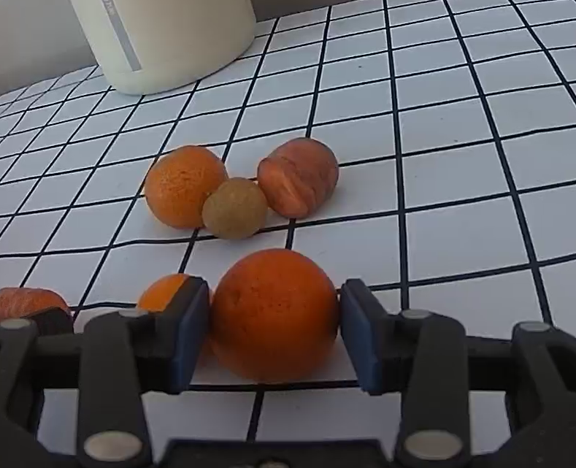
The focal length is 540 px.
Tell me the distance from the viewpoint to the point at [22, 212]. Approximately 31.0 cm
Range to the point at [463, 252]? Approximately 19.1 cm
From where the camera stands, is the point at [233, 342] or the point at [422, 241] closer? The point at [233, 342]
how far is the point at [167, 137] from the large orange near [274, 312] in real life Approximately 22.3 cm
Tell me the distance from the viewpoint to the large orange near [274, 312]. Approximately 13.2 cm
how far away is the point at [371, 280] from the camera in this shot Approximately 19.6 cm
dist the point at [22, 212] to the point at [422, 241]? Approximately 24.0 cm
